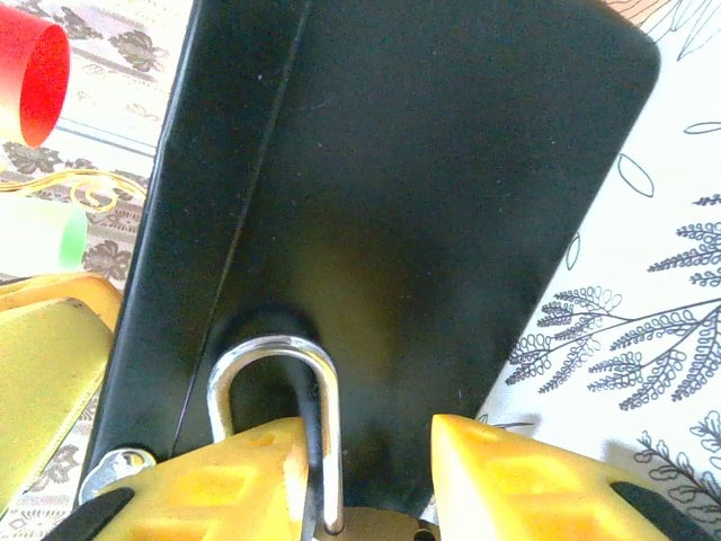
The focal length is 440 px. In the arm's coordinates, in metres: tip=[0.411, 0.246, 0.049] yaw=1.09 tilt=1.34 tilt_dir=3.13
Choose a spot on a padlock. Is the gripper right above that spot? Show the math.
Padlock: at (276, 345)
Going straight down, the gripper lands at: (369, 437)
Gap right in the picture ≈ 0.011 m (measured in the arm's xy plane; from this camera angle, the point appears left of the landing spot)
Gap up in the picture ≈ 0.011 m
Picture right, in the arm's axes = (cos(yaw), sin(yaw)) = (cos(1.09), sin(1.09)) = (0.462, 0.887)
Picture up, in the arm's axes = (-sin(yaw), cos(yaw)) = (-0.887, 0.462)
Move = gap right * picture right + gap up * picture up = 0.011 * (0.462, 0.887) + 0.011 * (-0.887, 0.462) = (-0.005, 0.015) m
Target = tip + move = (0.411, 0.246) + (-0.005, 0.015) = (0.406, 0.261) m
Length of the move = sqrt((-0.005)^2 + 0.015^2) = 0.016 m
Lined up (within 0.02 m)? 0.016 < 0.02, so yes
